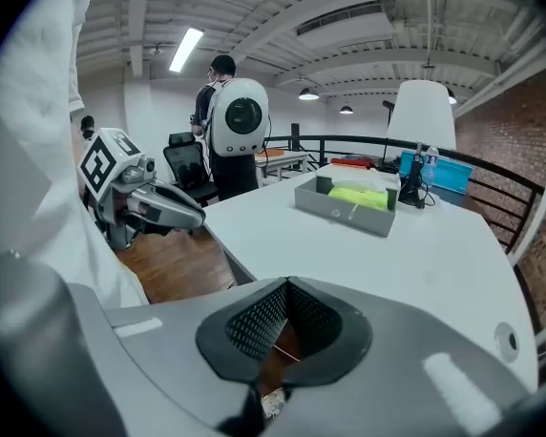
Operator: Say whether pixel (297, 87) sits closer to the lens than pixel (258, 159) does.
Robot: no
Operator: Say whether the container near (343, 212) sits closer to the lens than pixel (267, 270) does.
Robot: no
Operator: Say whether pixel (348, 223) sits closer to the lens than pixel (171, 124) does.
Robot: yes
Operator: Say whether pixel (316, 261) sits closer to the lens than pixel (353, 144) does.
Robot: yes
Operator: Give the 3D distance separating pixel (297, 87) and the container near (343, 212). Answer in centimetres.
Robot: around 568.7 cm
